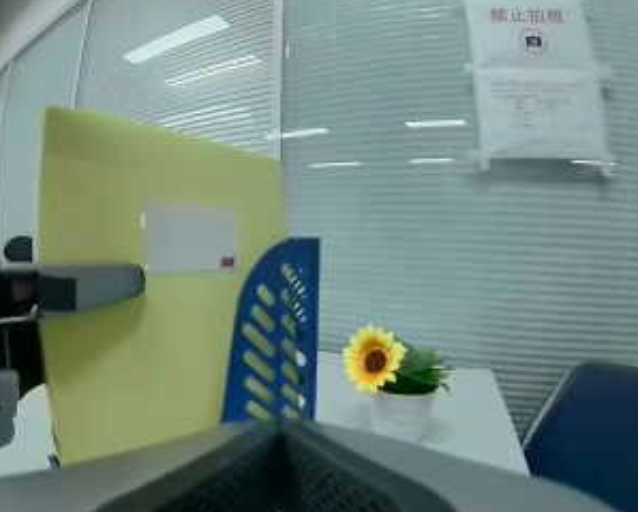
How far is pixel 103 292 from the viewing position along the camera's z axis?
0.175 m

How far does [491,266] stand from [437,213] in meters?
0.180

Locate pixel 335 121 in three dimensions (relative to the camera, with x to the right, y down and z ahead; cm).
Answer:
(4.8, -36.4, 84.0)

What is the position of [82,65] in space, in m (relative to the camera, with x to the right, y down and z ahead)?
(-1.138, -0.960, 1.206)

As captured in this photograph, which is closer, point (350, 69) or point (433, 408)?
point (433, 408)

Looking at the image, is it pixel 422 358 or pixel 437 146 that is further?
pixel 437 146

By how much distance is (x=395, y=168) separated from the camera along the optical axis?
799 millimetres

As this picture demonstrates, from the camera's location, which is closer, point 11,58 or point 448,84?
point 448,84

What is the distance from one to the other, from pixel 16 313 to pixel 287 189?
795mm

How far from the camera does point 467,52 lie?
2.358ft

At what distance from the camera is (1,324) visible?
4.95 inches

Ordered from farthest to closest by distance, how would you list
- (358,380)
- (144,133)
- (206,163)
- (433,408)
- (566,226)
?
(566,226) > (433,408) > (358,380) > (206,163) > (144,133)

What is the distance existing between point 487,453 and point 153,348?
48.8 cm

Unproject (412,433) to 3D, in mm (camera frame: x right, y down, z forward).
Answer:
(141, 259, 436)

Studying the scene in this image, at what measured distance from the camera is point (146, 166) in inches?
8.55

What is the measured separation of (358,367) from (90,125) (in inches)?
16.95

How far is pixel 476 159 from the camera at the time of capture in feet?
2.415

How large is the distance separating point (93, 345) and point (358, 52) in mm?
921

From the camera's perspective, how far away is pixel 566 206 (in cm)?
67.5

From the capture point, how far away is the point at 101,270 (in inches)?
6.86

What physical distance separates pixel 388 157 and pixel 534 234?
397mm

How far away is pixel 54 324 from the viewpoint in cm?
15.8

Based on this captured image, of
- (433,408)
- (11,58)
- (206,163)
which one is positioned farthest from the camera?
(11,58)
